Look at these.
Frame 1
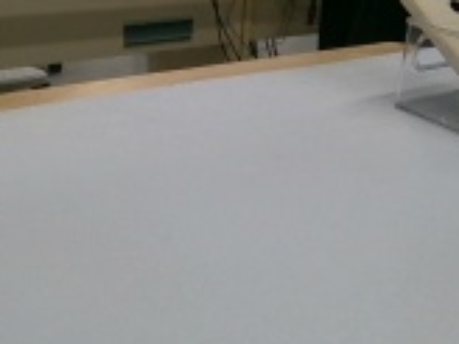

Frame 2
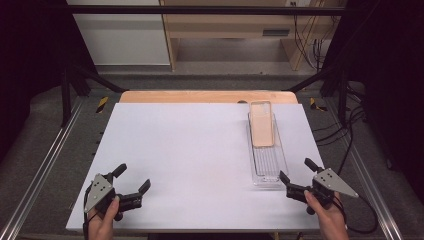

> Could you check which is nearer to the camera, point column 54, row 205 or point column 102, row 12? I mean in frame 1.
Point column 54, row 205.
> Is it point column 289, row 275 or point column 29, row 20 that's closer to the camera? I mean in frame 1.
Point column 289, row 275.
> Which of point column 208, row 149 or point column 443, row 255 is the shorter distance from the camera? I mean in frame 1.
Point column 443, row 255.
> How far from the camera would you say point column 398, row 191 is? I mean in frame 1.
Around 37.7 centimeters.
